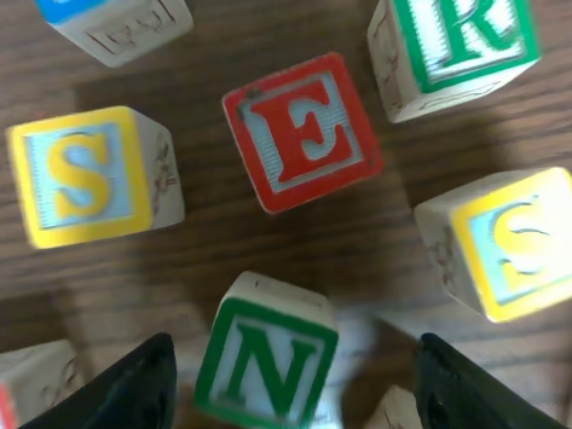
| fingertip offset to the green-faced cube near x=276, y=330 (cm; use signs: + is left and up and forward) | 0.2, 0.8, 0.1 |
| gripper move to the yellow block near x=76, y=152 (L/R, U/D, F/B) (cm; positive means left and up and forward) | 4.9, 4.6, 1.8 |
